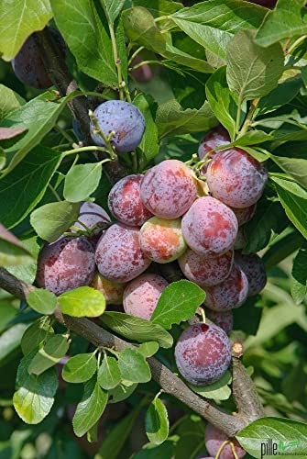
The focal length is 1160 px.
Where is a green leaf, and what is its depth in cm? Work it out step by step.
Pixel: (222, 100)
Edges: (214, 72), (233, 139)
Apparent size = √((233 - 214)² + (139 - 72)²) = 70 px
Actual size ≈ 4.9 cm
Depth = focal length · actual size / apparent size = 1160 · 4.9 / 70 = 81.2 cm
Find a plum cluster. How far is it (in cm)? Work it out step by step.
Pixel: (169, 239)
Edges: (119, 101), (210, 382)
Apparent size = √((210 - 119)² + (382 - 101)²) = 295 px
Actual size ≈ 20.4 cm
Depth = focal length · actual size / apparent size = 1160 · 20.4 / 295 = 80.2 cm
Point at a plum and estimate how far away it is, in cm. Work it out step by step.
Pixel: (202, 353)
Edges: (197, 385), (207, 324)
Apparent size = √((207 - 197)² + (385 - 324)²) = 62 px
Actual size ≈ 4.3 cm
Depth = focal length · actual size / apparent size = 1160 · 4.3 / 62 = 80.5 cm
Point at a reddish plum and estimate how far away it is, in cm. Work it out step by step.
Pixel: (210, 227)
Edges: (201, 197), (217, 254)
Apparent size = √((217 - 201)² + (254 - 197)²) = 59 px
Actual size ≈ 4.0 cm
Depth = focal length · actual size / apparent size = 1160 · 4.0 / 59 = 78.6 cm
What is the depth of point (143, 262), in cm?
81.3
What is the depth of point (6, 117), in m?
0.787
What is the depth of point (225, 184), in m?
0.784
